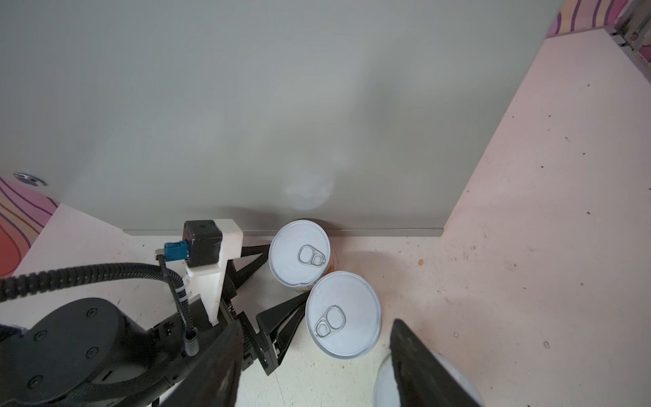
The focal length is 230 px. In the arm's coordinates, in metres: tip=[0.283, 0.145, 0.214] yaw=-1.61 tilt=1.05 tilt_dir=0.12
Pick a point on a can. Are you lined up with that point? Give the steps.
Can: pixel (342, 307)
Where the gripper would land if it went straight down: (351, 344)
Offset right in the picture ≈ -0.006 m
Offset up in the picture ≈ 0.031 m
Picture right, in the arm's axes = (cos(yaw), sin(yaw)) = (cos(-1.61), sin(-1.61)) = (-0.039, -0.999)
Picture up, in the arm's axes = (-sin(yaw), cos(yaw)) = (0.999, -0.039)
Move = offset right * picture right + offset up * picture up = -0.006 * (-0.039, -0.999) + 0.031 * (0.999, -0.039) = (0.031, 0.005) m
Target = tip + move = (0.283, 0.145) + (0.031, 0.005) = (0.314, 0.150) m
Length of the move = sqrt(0.031^2 + 0.005^2) = 0.031 m
Lined up (within 0.02 m)? 0.031 >= 0.02, so no
